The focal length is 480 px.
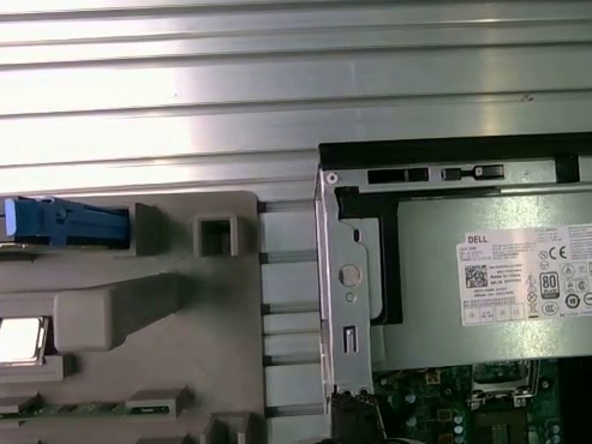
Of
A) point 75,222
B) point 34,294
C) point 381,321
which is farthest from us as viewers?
point 34,294

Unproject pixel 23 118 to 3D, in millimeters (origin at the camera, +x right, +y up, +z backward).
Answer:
(-213, 81, -384)

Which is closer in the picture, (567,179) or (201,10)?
(567,179)

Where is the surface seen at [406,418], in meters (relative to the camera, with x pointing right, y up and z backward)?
(0.082, -0.145, -0.343)

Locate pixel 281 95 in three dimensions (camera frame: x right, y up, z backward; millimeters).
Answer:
(-11, 100, -378)

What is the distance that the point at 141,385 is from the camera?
0.365 metres

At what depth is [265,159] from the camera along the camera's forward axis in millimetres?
376

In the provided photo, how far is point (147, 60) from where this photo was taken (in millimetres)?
383

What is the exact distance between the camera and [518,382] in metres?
0.340

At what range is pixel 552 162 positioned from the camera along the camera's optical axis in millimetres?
202

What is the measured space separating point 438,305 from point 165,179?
9.70 inches

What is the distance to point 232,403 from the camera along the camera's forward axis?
1.189 feet

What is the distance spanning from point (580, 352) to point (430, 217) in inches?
3.66

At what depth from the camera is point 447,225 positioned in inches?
8.32

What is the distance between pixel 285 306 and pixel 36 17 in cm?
30.1

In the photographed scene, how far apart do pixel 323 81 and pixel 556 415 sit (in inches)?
12.33

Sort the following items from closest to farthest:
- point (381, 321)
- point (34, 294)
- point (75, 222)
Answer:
point (381, 321) < point (75, 222) < point (34, 294)

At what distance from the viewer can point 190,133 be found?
0.379 m

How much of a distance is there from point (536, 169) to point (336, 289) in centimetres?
10.2

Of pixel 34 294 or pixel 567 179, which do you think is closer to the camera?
pixel 567 179

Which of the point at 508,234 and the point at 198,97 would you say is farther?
the point at 198,97

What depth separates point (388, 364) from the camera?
210 mm

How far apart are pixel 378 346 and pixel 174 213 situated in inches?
8.53
